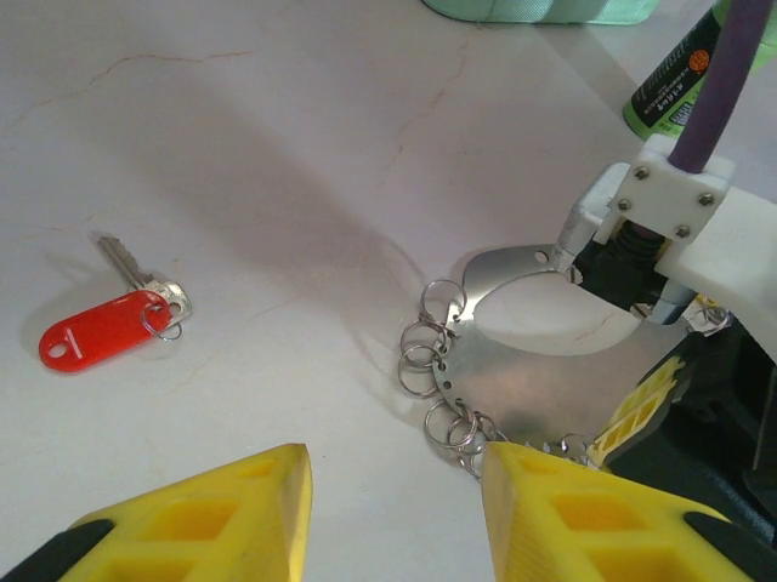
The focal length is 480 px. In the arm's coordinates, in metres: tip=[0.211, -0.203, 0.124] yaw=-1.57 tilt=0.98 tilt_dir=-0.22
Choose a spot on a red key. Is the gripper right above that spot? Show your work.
Red key: at (105, 330)
Where the gripper would land: (309, 508)
Offset right in the image ≈ -0.087 m
Offset up in the image ≈ 0.063 m
Image right, in the arm's axes = (cos(yaw), sin(yaw)) = (cos(-1.57), sin(-1.57)) = (0.001, -1.000)
Image up, in the arm's axes = (-sin(yaw), cos(yaw)) = (1.000, 0.001)
Move = offset right × image right + offset up × image up = -0.087 × (0.001, -1.000) + 0.063 × (1.000, 0.001) = (0.063, 0.087) m
Goal = tip + move = (0.211, -0.203) + (0.063, 0.087) = (0.274, -0.116) m
Distance to move = √(0.063² + 0.087²) = 0.107 m
Lined up (within 0.02 m)? 0.107 ≥ 0.02, so no
